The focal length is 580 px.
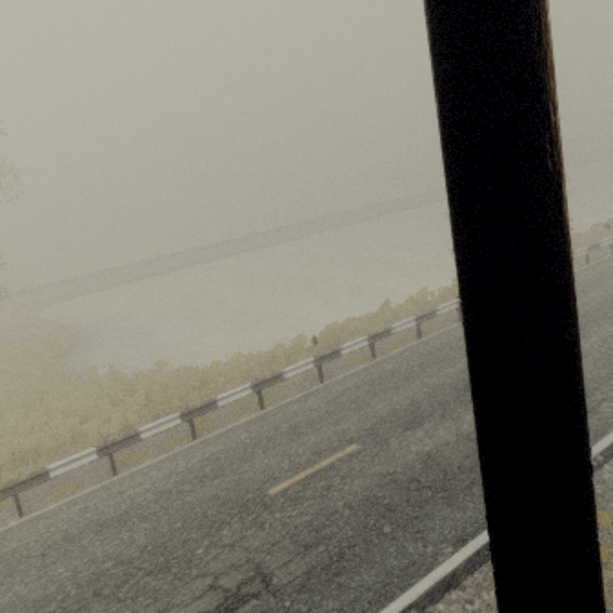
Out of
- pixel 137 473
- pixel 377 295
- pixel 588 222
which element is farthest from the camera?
pixel 588 222

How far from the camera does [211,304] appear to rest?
3218 cm

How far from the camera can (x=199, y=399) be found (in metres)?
16.3

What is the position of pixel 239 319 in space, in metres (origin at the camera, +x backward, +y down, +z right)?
(-27.99, 0.53, -3.25)

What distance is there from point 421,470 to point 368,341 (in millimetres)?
6456

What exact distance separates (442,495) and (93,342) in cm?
2117

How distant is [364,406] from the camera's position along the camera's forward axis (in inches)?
568

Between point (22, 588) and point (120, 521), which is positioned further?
point (120, 521)

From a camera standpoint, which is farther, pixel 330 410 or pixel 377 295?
pixel 377 295

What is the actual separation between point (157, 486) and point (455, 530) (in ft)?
20.4

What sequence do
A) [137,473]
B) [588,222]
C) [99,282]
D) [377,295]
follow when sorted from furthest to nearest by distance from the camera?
[99,282]
[588,222]
[377,295]
[137,473]

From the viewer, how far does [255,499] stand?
445 inches

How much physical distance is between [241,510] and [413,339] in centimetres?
980

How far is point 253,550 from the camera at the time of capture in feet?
32.5

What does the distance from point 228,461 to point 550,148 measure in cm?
1261

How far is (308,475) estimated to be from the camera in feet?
38.7

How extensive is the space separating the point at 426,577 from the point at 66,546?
648cm

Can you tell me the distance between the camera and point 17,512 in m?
13.0

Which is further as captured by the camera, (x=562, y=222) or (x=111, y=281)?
(x=111, y=281)

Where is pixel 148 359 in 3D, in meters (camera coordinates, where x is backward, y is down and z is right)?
(-23.71, 2.06, -6.41)

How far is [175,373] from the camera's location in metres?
20.3
